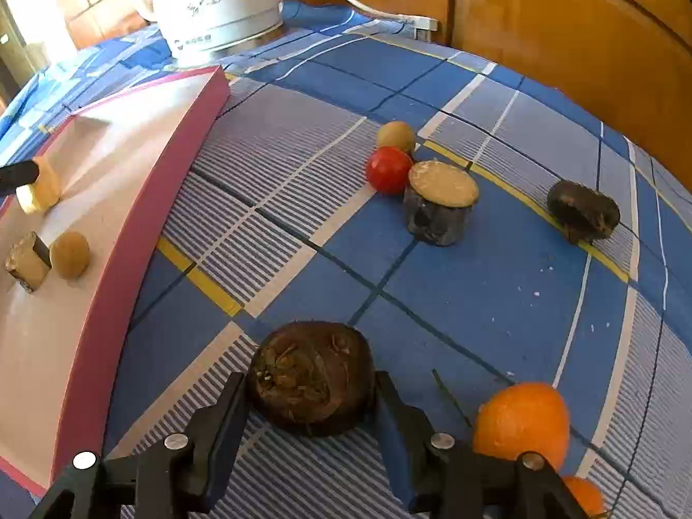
(1) To place the blue plaid cloth seen at (523, 269) at the horizontal centre of the image, should we move it left or right?
Solution: left
(2) which way does the blue plaid cloth seen at (523, 269) need to move to get to the dark brown round fruit seen at (312, 379)? left or right?
Solution: left
(3) Hey, can you tell me if the dark brown round fruit seen at (312, 379) is narrower than 60 millimeters?
Solution: yep
(4) Compared to the dark brown round fruit seen at (312, 379), is the blue plaid cloth seen at (523, 269) down or up on screen?
Solution: up
